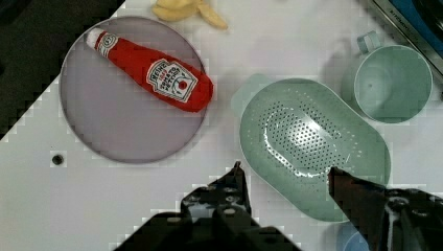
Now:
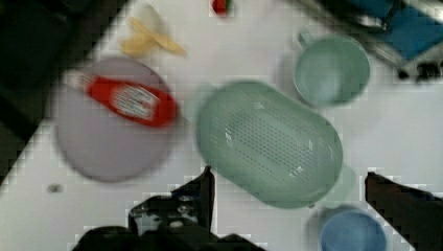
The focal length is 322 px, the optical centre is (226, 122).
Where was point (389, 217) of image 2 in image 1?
on the gripper
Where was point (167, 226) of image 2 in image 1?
on the gripper
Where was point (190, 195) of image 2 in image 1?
on the gripper
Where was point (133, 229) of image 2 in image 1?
on the gripper
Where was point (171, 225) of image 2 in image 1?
on the gripper
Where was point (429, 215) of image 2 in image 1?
on the gripper
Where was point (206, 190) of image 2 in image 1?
on the gripper
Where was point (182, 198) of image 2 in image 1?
on the gripper
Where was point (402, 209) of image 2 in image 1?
on the gripper
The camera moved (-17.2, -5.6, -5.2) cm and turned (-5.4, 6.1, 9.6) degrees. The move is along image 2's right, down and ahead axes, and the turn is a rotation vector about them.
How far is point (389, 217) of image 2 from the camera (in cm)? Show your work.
Match in image 1: it moves with the camera, so can't triangulate
Estimated depth ~ 15.1 cm
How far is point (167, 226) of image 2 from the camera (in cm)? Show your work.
Match in image 1: it moves with the camera, so can't triangulate
Estimated depth ~ 10.0 cm
